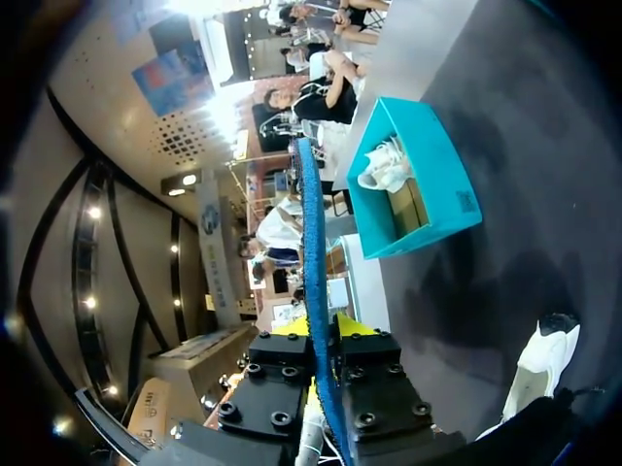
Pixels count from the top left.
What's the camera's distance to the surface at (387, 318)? The depth is 1.272 m.
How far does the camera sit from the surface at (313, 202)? Estimated at 0.090 m.
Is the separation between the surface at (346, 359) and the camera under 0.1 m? yes
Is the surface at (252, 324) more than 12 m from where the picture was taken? no
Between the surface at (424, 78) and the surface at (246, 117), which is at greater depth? The farther one is the surface at (246, 117).
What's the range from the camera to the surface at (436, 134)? 0.337 m or so.
